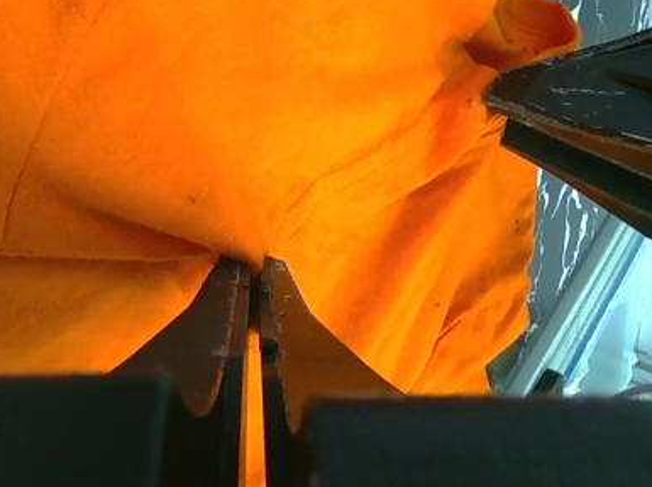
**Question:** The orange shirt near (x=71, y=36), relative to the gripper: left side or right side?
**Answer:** Left, that's it.

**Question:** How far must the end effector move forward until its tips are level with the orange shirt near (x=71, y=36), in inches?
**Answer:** Around 0.2 in forward.

